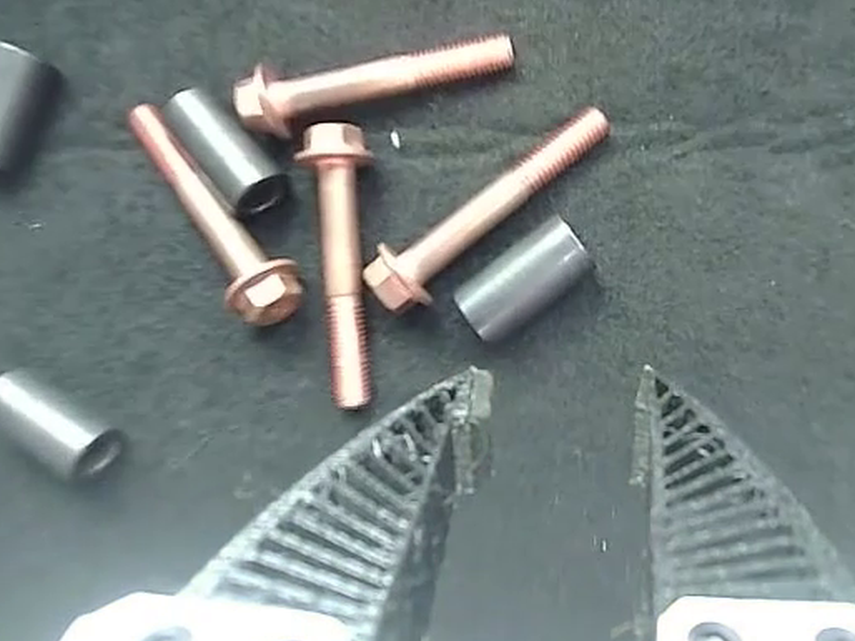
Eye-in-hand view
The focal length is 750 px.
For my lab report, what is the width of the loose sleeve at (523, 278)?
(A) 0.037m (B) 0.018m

B

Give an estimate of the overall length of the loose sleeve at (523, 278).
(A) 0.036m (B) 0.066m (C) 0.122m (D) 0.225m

A

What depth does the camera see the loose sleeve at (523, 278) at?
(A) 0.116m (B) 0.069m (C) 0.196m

C

